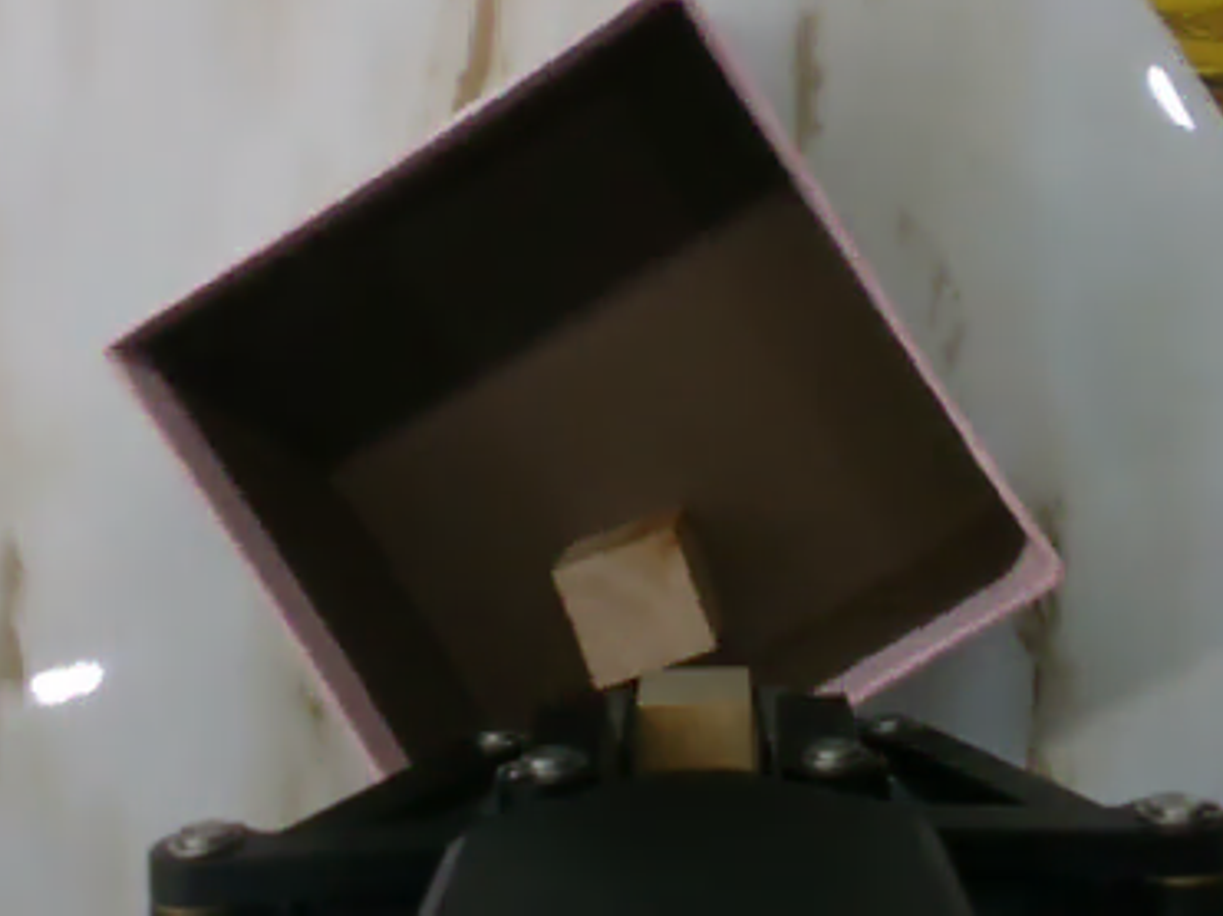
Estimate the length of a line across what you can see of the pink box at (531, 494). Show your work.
True size ≈ 15.6 cm
Opposite edges: (304, 642), (868, 277)
Size in pixels = sqrt((868 - 304)^2 + (642 - 277)^2) = 672 px
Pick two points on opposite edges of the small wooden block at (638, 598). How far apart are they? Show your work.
True size ≈ 3.1 cm
Opposite edges: (572, 621), (700, 578)
Size in pixels = sqrt((700 - 572)^2 + (621 - 578)^2) = 135 px
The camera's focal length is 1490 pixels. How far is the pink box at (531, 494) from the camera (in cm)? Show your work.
Depth = focal length * true size / size in pixels = 1490 * 15.6 / 672 = 34.6 cm
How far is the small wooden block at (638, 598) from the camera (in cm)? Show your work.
Depth = focal length * true size / size in pixels = 1490 * 3.1 / 135 = 34.2 cm
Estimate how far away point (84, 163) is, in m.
0.38
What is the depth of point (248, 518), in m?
0.32
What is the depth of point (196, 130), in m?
0.38
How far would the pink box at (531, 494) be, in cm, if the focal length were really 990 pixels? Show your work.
Depth = focal length * true size / size in pixels = 990 * 15.6 / 672 = 23.0 cm
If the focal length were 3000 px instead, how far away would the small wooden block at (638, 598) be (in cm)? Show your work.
Depth = focal length * true size / size in pixels = 3000 * 3.1 / 135 = 68.9 cm
